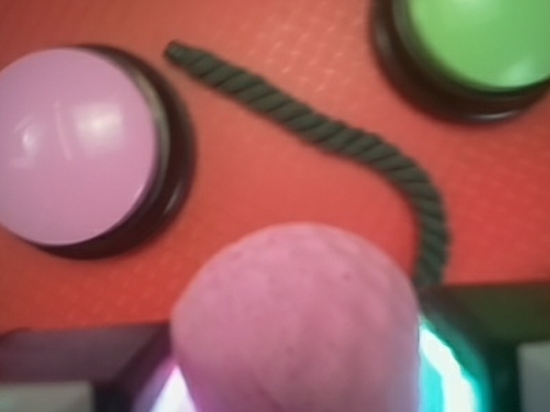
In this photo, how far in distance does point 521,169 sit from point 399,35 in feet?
0.265

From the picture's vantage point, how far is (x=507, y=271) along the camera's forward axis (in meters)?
0.192

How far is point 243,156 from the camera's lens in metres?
0.198

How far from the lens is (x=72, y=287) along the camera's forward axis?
0.657ft

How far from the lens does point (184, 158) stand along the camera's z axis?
0.625ft

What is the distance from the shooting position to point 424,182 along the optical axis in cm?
18.9

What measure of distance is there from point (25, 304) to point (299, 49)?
16.3 cm

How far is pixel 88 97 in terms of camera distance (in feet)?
0.546

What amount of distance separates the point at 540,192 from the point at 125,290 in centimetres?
18.6

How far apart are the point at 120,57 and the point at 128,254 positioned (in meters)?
0.082

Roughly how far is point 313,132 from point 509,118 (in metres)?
0.087

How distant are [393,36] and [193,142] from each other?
0.093 metres

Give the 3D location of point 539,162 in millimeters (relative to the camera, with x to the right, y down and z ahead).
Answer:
(116, -19, 192)

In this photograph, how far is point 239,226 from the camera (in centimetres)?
19.8

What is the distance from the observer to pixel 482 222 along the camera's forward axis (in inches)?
7.60

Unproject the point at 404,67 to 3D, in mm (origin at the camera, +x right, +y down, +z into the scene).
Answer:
(52, -56, 180)

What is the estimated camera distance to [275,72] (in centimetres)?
19.8

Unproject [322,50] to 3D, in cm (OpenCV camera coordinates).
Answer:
(2.1, -6.8, 19.7)
